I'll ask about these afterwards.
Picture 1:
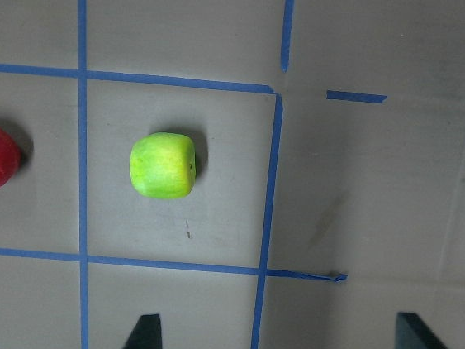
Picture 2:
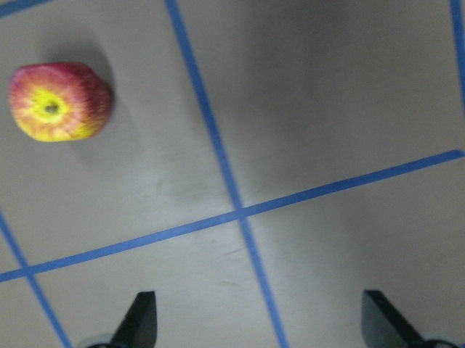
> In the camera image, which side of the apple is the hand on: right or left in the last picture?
Right
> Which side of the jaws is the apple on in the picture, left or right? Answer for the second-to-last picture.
Left
